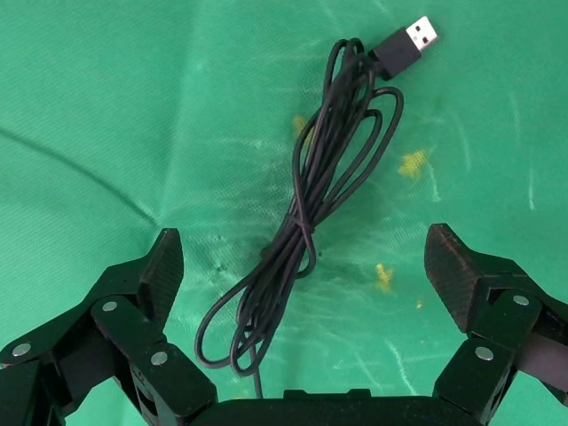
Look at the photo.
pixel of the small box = small box not visible
